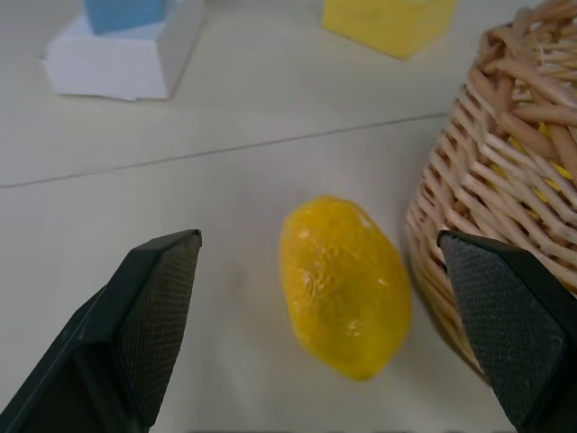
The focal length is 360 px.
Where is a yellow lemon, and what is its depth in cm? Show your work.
Location: (346, 299)
Endpoints: (315, 198), (374, 374)
Size in pixels = sqrt((374 - 315)**2 + (374 - 198)**2) = 186 px
Physical size ~ 7.1 cm
Distance = focal length * physical size / size in pixels = 360 * 7.1 / 186 = 13.7 cm
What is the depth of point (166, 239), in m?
0.09
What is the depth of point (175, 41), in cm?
27.5
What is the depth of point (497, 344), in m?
0.07
